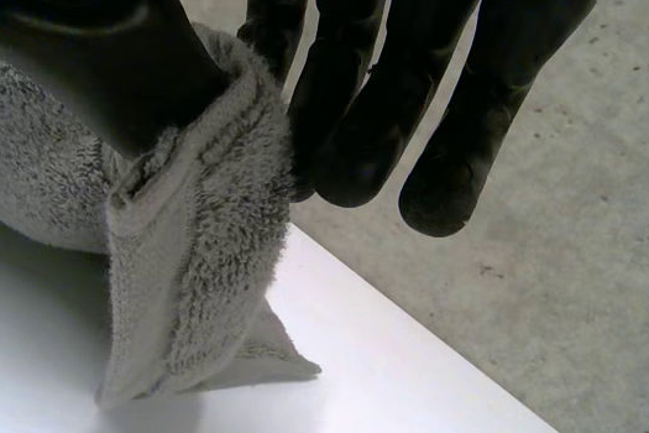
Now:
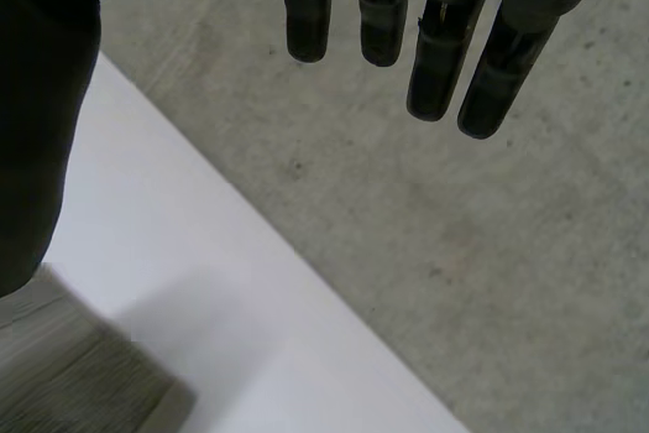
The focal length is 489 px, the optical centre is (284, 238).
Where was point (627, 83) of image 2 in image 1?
[636, 68]
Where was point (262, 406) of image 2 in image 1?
[347, 399]
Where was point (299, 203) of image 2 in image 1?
[348, 224]
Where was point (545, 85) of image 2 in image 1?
[560, 83]
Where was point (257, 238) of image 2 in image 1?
[315, 259]
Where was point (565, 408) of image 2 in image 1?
[639, 386]
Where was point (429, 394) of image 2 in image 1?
[499, 388]
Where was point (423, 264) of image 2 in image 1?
[473, 263]
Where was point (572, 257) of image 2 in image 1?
[616, 236]
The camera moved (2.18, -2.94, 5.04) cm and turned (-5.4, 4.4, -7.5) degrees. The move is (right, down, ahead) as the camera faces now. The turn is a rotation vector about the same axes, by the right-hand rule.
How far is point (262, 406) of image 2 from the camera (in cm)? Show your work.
Same point in image 1: (347, 399)
Lens distortion: small
Without the rotation = (347, 399) rotated by (5.4, -4.4, 7.5) degrees = (290, 353)
Shift in y = 353 - 406 = -53 px
Pixels from centre = 353 - 238 = 115 px
Depth = (focal length · move down - pixels from centre · move ahead) / shift = (489 · (-2.94) - 115 · 5.04) / (-53) = (-1437.66 - 579.6) / (-53) = -2017.26 / (-53) = 38.1 cm
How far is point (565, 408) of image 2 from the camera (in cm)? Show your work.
Same point in image 1: (639, 386)
Lens distortion: small
Without the rotation = (639, 386) rotated by (5.4, -4.4, 7.5) degrees = (559, 370)
Shift in y = 370 - 408 = -38 px
Pixels from centre = 370 - 238 = 132 px
Depth = (focal length · move down - pixels from centre · move ahead) / shift = (489 · (-2.94) - 132 · 5.04) / (-38) = (-1437.66 - 665.28) / (-38) = -2102.94 / (-38) = 55.3 cm
